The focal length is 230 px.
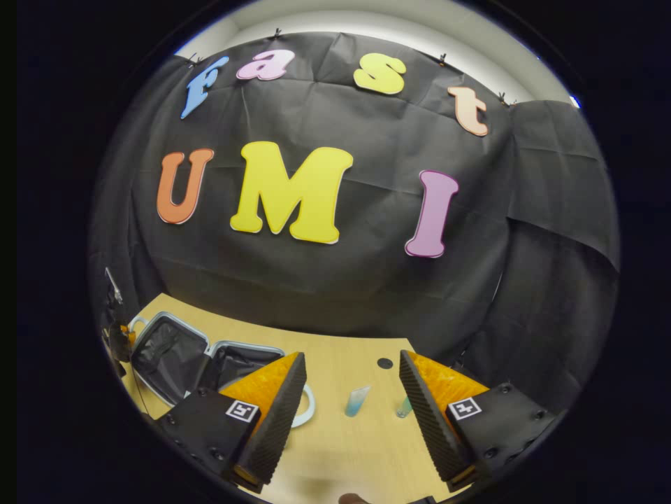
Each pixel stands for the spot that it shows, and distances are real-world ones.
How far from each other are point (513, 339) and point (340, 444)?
2.783ft

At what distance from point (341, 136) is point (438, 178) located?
1.087ft

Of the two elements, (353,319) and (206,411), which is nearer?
(206,411)

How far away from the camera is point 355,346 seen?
72.8 cm

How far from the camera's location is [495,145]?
650 mm

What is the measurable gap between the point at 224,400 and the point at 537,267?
1034mm

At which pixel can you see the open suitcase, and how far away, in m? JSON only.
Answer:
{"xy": [185, 353], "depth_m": 0.462}

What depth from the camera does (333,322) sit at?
0.762 metres

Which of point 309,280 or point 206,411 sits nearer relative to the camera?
point 206,411

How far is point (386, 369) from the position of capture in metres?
0.622

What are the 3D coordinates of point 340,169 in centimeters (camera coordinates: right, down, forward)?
(1.1, -27.2, 62.5)

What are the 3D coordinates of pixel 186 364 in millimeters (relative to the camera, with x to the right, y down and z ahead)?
(-391, 310, 425)

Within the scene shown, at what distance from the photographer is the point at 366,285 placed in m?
0.713

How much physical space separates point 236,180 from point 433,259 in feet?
2.291

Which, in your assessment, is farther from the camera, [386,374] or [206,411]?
[386,374]

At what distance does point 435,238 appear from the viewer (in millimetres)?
687

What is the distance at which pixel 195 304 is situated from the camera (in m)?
0.719

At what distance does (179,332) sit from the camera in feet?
1.748
